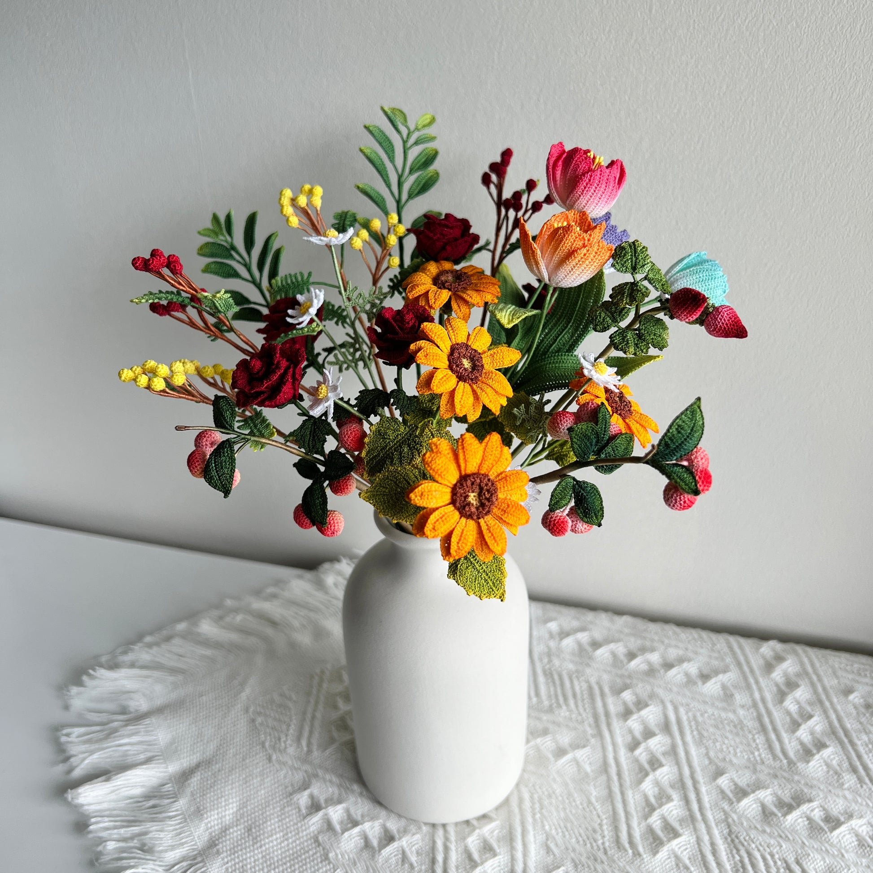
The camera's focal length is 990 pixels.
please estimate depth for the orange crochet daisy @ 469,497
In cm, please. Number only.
41.5

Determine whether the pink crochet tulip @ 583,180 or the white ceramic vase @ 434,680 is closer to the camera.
pink crochet tulip

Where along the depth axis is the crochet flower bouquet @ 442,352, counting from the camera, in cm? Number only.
43.3

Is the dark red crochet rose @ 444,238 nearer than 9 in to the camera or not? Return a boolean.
False

